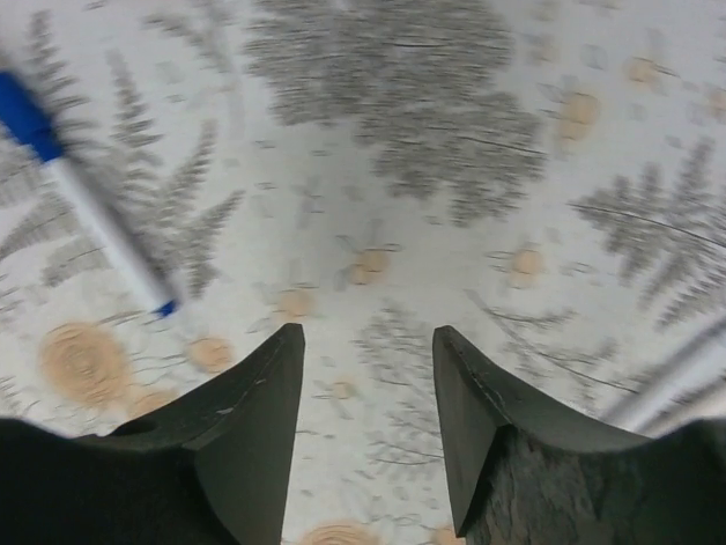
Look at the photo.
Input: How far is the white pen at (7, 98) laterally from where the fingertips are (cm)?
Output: It comes to 13.1 cm to the left.
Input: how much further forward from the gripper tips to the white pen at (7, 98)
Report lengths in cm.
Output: 8.1 cm along the approach axis.
